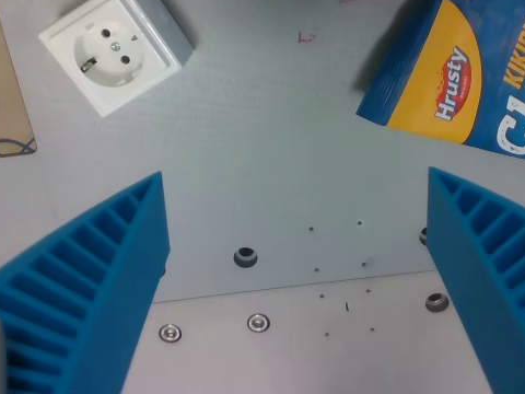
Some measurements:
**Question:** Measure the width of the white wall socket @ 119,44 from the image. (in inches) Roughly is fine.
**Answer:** around 3 in

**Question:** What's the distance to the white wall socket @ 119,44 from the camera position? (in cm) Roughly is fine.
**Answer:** around 39 cm

